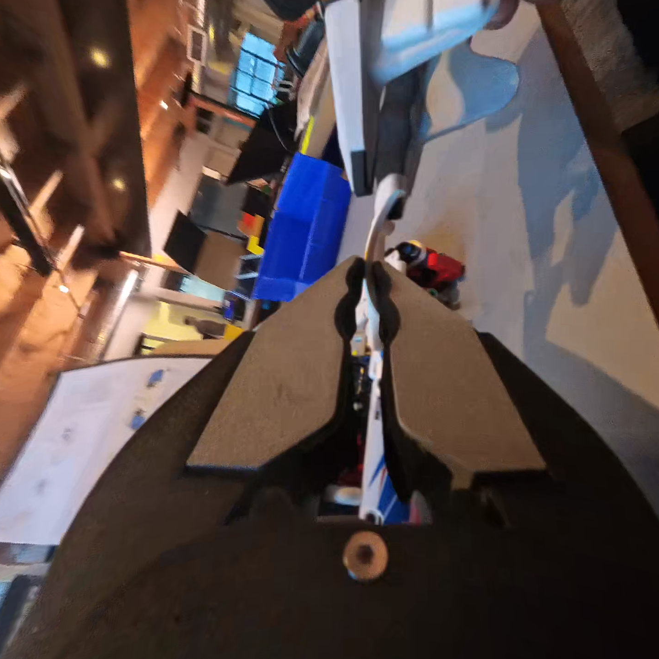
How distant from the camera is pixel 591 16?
929 mm

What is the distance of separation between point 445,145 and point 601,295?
0.217 m

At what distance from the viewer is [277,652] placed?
4.6 centimetres

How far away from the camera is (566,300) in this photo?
0.148m

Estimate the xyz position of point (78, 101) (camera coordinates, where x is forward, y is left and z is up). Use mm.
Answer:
(4392, 2799, 2641)

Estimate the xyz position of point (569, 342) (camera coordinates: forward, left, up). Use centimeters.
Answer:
(14.3, -10.1, -0.5)

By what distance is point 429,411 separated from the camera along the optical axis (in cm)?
7.4

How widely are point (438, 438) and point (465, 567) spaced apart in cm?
2.3

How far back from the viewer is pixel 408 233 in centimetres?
33.0

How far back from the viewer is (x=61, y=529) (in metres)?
0.603

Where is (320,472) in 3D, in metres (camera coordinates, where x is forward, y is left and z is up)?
(0.075, 0.000, -0.027)

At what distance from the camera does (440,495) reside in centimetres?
7.0

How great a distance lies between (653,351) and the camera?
111mm

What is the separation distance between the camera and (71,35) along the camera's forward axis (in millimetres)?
3881

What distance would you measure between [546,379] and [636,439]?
0.042m
